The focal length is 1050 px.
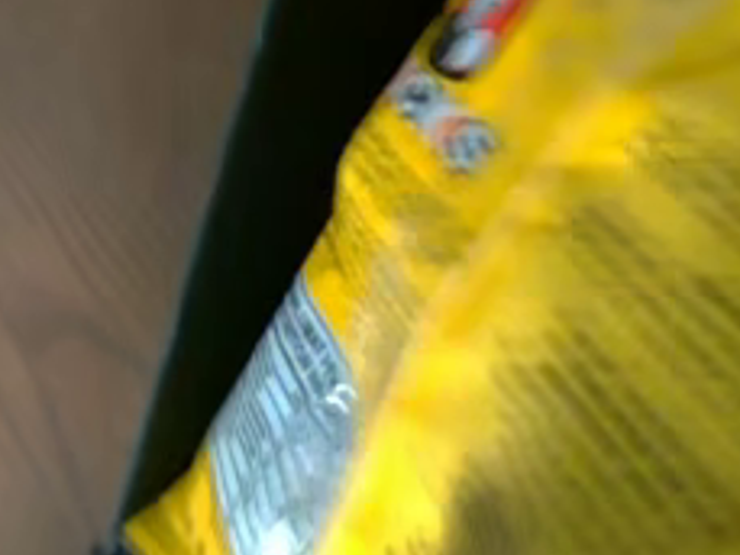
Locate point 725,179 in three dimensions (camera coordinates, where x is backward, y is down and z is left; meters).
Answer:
(-0.087, -0.008, -0.031)

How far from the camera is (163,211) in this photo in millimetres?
325

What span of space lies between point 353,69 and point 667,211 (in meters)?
0.088

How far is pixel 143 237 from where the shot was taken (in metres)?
0.336

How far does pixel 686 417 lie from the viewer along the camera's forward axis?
0.080 meters

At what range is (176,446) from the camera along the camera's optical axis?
0.180 meters

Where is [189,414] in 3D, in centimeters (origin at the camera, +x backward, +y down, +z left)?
(-18.0, 2.3, 3.0)

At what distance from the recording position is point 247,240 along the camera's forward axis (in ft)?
0.565

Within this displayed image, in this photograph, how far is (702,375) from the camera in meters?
0.080

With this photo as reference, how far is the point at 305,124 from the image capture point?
16.8 cm

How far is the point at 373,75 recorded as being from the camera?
0.555ft

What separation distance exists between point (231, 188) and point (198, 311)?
0.022m

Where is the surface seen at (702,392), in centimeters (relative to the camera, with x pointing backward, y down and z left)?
(-8.0, 0.9, -2.6)

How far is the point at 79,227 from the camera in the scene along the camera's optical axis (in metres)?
0.368
